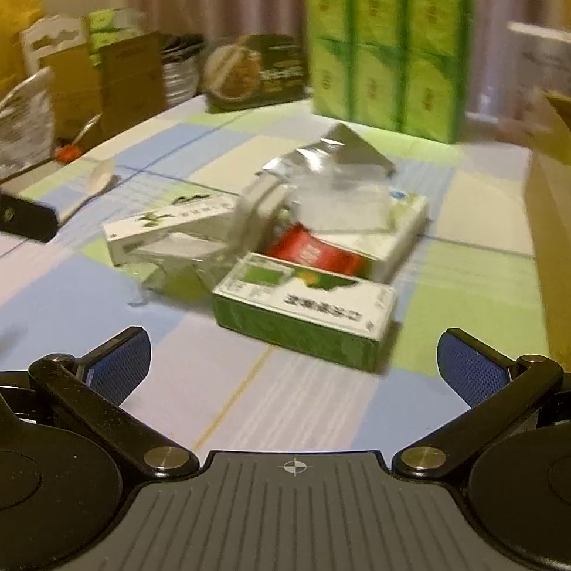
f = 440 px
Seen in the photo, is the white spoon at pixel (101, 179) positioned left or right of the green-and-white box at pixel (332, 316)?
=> left
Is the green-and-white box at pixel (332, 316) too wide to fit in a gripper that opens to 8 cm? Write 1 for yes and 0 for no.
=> 0
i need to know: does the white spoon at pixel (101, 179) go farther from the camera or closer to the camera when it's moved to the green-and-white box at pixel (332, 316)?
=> closer
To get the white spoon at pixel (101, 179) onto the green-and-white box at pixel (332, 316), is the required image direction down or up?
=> down
